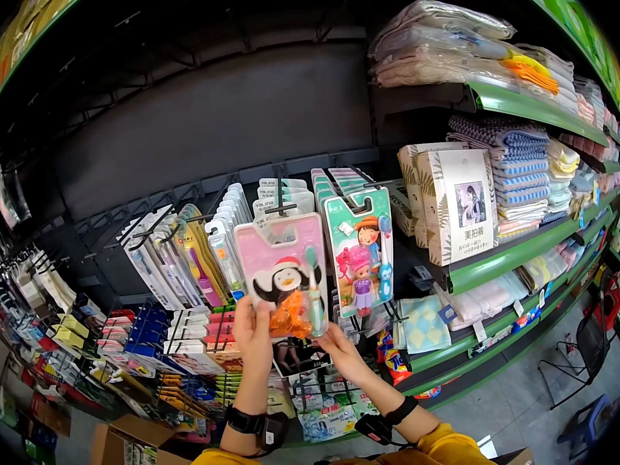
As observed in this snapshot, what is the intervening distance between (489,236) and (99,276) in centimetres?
105.8

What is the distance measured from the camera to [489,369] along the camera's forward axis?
3.188ft

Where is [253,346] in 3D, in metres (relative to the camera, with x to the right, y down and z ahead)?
(-0.072, 0.148, 0.278)

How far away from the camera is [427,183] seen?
12.78 inches

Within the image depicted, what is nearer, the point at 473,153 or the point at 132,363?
the point at 473,153

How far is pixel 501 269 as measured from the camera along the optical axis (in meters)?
0.334

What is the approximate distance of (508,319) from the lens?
535 mm

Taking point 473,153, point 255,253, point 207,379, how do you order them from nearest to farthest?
point 255,253 < point 473,153 < point 207,379

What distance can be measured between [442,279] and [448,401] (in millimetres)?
1457

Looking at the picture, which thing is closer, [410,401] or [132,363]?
[410,401]

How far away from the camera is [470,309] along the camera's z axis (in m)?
0.513

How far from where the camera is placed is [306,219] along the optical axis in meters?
0.276

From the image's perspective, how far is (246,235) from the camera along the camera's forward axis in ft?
0.883

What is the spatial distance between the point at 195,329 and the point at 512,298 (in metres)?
0.967

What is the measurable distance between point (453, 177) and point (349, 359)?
31.9 centimetres

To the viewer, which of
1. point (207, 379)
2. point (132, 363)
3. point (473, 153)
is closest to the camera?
point (473, 153)

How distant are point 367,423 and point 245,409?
0.636 feet

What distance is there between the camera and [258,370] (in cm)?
27.6

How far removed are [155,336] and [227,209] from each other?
472 mm

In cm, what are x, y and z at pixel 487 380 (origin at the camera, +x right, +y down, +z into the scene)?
(110.9, 90.2, 94.3)

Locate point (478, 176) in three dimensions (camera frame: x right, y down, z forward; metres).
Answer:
(0.281, -0.093, 0.315)

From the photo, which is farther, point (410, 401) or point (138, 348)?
point (138, 348)

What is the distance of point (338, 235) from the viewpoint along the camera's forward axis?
1.067ft
